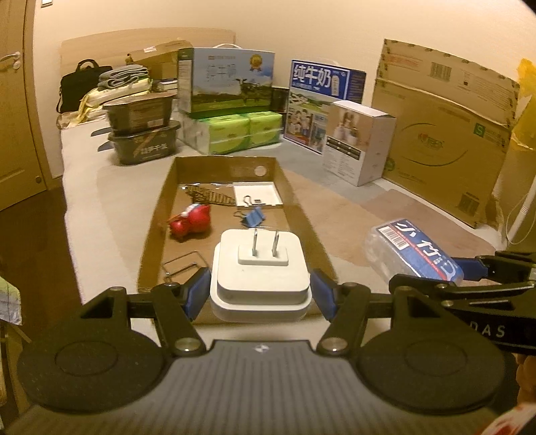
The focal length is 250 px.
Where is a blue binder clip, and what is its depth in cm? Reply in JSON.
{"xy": [253, 216], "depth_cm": 41.5}
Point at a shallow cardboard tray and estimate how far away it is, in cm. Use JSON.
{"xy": [156, 217], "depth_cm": 32.0}
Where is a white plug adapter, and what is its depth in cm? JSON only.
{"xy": [260, 271], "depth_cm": 13.8}
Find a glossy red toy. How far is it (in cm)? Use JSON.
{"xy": [190, 222], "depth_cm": 35.8}
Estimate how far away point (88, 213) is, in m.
0.405
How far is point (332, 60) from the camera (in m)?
1.208
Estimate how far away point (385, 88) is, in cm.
54.7
